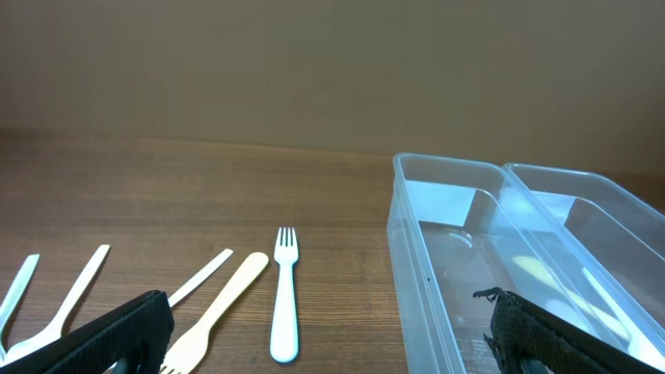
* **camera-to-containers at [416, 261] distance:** 25.0 centimeters.
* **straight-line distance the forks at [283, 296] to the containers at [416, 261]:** 13.3 centimeters.
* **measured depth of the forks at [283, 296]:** 31.2 centimeters.
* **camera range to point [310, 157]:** 59.1 centimeters.
